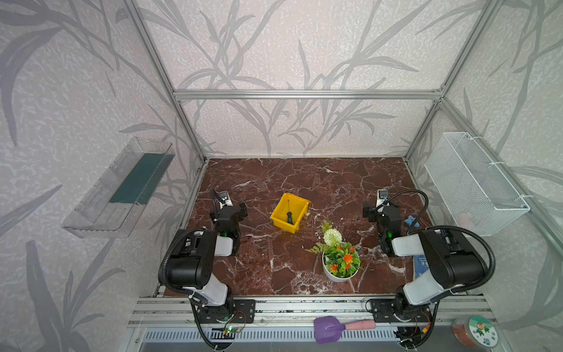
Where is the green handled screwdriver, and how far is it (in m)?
(290, 219), 0.960 m
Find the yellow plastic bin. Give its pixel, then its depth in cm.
(286, 217), 98.2 cm
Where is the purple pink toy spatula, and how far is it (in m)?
(327, 329), 0.706 m
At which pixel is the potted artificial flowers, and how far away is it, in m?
(342, 260), 0.682 m
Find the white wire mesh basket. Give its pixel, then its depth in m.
(489, 207), 0.617 m
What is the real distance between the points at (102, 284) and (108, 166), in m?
0.349
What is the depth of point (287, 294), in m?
0.792
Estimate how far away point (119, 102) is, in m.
0.701
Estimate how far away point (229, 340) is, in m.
0.708
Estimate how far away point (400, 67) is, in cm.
90.0
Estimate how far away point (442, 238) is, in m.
0.543
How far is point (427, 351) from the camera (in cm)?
69.4
